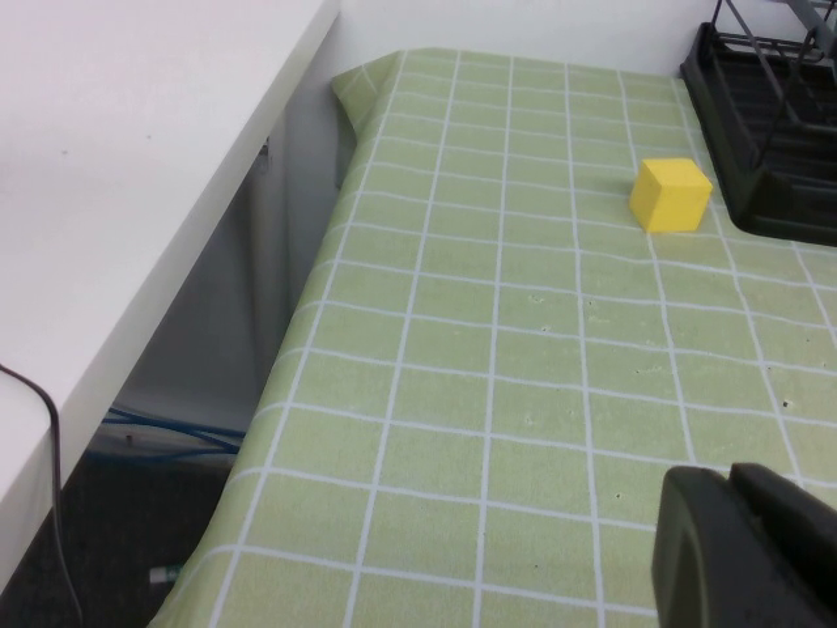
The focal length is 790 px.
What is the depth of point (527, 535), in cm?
34.3
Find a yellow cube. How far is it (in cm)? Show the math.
Pixel: (670, 196)
Endpoints: (632, 194), (709, 194)
Apparent size = 709 − 632 = 77 px
True size ≈ 5.2 cm
Depth = focal length × true size / apparent size = 790 × 5.2 / 77 = 53.4 cm
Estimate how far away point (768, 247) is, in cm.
53.6
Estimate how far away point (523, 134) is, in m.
0.654
